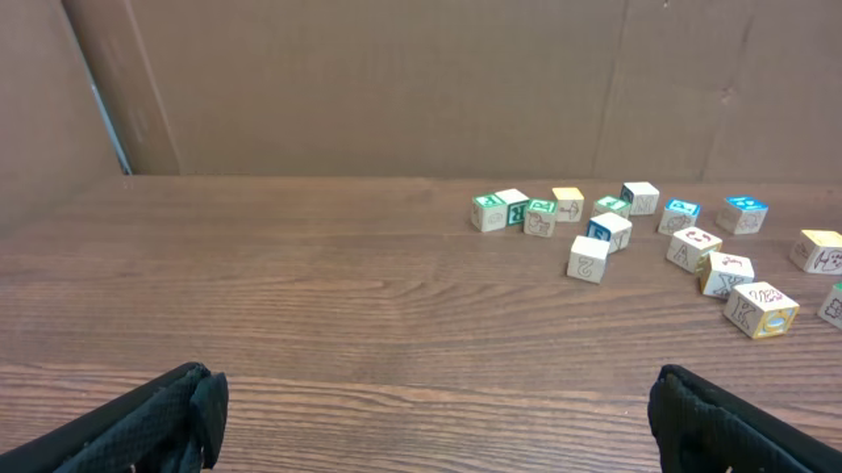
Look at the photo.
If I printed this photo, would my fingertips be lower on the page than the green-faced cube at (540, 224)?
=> Yes.
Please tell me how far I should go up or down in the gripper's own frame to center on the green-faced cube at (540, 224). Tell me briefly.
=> Shift 118 mm down.
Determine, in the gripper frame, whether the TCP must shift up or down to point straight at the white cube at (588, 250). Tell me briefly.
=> Move the gripper down.
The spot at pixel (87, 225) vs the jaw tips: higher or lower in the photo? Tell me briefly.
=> In the photo, the spot at pixel (87, 225) appears higher than the jaw tips.
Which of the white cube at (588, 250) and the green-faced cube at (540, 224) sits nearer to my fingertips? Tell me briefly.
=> It would be the white cube.
